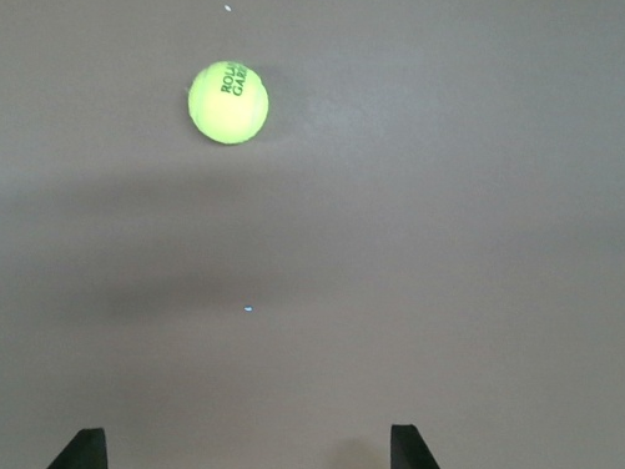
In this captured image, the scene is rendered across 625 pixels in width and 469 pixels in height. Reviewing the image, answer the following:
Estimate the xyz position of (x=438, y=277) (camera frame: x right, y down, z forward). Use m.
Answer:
(0.128, 0.044, 0.499)

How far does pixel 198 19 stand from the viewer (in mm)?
433

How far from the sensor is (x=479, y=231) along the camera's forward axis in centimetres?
49.5

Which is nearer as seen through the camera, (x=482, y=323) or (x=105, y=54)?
(x=105, y=54)

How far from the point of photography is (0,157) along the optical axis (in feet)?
1.425

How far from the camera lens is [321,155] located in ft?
1.528

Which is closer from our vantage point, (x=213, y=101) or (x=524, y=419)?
(x=213, y=101)

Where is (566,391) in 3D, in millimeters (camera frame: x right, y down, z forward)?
(279, 173, 538)

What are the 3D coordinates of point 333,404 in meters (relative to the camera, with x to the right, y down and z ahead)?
(0.022, 0.183, 0.513)

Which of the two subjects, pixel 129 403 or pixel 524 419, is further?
pixel 524 419

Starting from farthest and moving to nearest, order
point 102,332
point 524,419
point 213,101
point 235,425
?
point 524,419
point 235,425
point 102,332
point 213,101

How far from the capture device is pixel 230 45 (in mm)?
440

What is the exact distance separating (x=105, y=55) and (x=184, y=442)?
39.6 centimetres

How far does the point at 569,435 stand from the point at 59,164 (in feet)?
2.012

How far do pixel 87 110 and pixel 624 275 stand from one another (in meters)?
0.561

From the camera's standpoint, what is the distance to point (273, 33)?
17.41 inches

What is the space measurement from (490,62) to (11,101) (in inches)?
17.48

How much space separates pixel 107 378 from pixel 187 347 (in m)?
0.091

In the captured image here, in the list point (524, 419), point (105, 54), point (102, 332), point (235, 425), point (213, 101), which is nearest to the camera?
point (213, 101)

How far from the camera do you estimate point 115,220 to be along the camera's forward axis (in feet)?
1.495

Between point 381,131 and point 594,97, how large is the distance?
0.208 metres

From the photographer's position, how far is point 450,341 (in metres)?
0.513

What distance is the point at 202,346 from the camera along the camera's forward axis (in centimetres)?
48.6
